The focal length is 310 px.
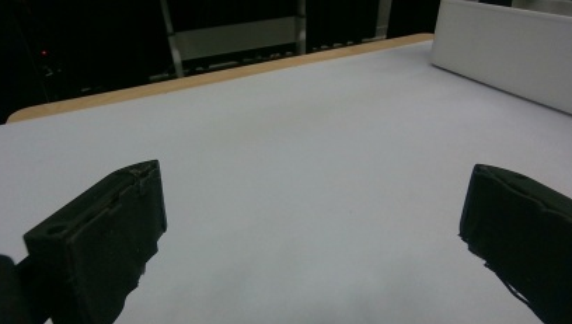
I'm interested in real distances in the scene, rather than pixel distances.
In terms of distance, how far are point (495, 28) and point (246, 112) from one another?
12.56 inches

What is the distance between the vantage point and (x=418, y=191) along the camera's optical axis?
9.62 inches

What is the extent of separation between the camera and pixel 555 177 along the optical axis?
0.256m

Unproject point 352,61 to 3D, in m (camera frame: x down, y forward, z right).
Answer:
(-0.165, 0.498, 0.109)

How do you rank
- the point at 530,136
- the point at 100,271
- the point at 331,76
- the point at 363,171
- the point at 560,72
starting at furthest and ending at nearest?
the point at 331,76
the point at 560,72
the point at 530,136
the point at 363,171
the point at 100,271

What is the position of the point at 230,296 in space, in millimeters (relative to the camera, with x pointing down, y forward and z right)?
(78, 176, -32)

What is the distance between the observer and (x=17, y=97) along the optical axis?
3.762ft

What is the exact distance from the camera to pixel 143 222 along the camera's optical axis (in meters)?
0.079

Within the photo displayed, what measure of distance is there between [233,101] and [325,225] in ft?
0.736

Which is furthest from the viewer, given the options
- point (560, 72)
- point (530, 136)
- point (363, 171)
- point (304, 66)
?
point (304, 66)

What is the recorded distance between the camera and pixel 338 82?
42.7 centimetres

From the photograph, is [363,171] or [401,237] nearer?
[401,237]

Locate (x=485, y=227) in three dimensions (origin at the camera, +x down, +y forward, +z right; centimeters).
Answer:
(1.8, 8.1, 5.3)

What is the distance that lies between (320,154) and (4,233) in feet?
0.823

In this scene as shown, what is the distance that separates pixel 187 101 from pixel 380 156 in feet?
0.808

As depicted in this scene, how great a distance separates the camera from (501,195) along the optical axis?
75mm

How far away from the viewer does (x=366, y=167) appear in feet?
0.889

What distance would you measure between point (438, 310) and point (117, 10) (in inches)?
66.63

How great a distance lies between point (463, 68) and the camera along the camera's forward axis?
422 millimetres

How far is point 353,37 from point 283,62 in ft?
7.336

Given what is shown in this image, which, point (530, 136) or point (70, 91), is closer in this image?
point (530, 136)

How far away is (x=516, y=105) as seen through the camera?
359mm

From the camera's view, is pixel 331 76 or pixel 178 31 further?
pixel 178 31
